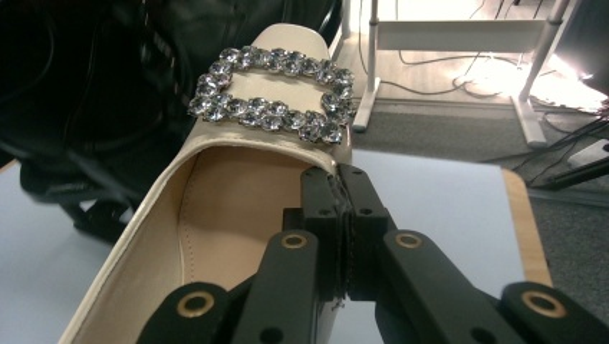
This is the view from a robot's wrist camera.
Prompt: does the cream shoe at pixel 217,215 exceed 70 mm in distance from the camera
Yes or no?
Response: yes

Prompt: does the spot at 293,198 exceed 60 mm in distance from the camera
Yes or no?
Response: yes

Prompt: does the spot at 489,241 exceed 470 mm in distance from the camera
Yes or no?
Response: no

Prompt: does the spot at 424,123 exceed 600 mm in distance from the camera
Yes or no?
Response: yes

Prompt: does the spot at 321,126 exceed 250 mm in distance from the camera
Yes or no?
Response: no

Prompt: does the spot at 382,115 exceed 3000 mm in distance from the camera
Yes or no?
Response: no

